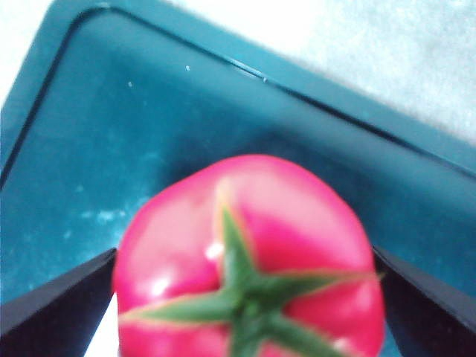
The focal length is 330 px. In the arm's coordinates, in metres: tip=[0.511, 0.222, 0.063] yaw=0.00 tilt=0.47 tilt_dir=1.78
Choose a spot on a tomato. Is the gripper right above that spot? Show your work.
Tomato: pixel (247, 260)
Spot straight below the gripper: (246, 257)
Error right in the image ~ 0.005 m
Error up in the image ~ 0.007 m
Image right, in the arm's axes = (cos(yaw), sin(yaw)) = (cos(0.00), sin(0.00)) = (1.000, 0.000)
Image up, in the arm's axes = (-sin(yaw), cos(yaw)) = (0.000, 1.000)
Move = error right * image right + error up * image up = 0.005 * (1.000, 0.000) + 0.007 * (0.000, 1.000) = (0.005, 0.007) m
Target = tip + move = (0.511, 0.222) + (0.005, 0.007) = (0.516, 0.229) m
Distance to move = sqrt(0.005**2 + 0.007**2) = 0.009 m
Lined up (within 0.02 m)? 0.009 < 0.02, so yes
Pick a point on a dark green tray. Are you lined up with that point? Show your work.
Dark green tray: pixel (132, 94)
Spot straight below the gripper: (246, 257)
Error right in the image ~ -0.049 m
Error up in the image ~ 0.065 m
Image right, in the arm's axes = (cos(yaw), sin(yaw)) = (cos(0.00), sin(0.00)) = (1.000, 0.000)
Image up, in the arm's axes = (-sin(yaw), cos(yaw)) = (0.000, 1.000)
Move = error right * image right + error up * image up = -0.049 * (1.000, 0.000) + 0.065 * (0.000, 1.000) = (-0.049, 0.065) m
Target = tip + move = (0.511, 0.222) + (-0.049, 0.065) = (0.462, 0.287) m
Distance to move = sqrt((-0.049)**2 + 0.065**2) = 0.081 m
Lined up (within 0.02 m)? 0.081 >= 0.02, so no
